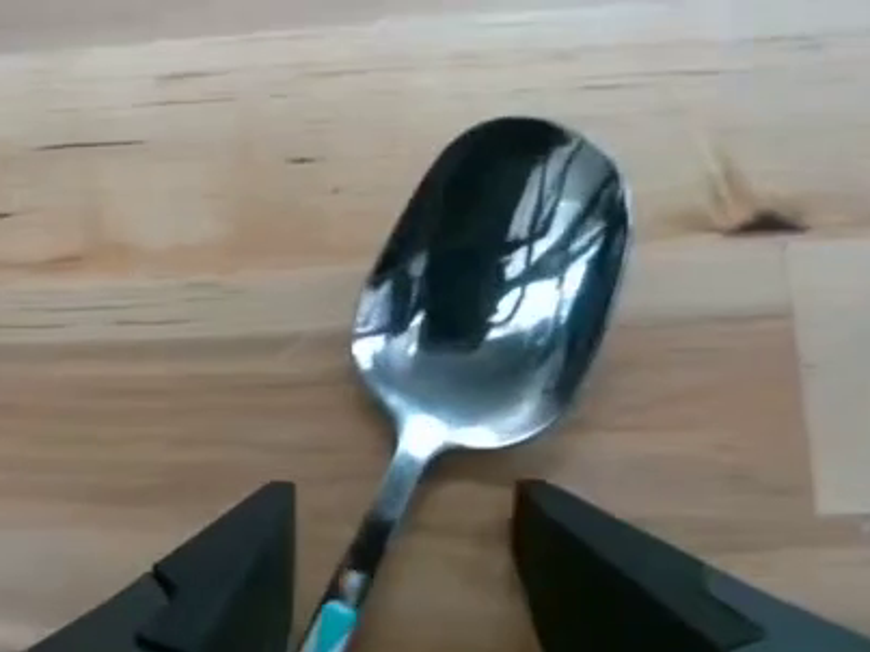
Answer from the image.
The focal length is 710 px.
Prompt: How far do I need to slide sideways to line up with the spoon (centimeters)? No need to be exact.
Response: 1 cm right.

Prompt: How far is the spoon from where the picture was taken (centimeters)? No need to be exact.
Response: 11 cm.

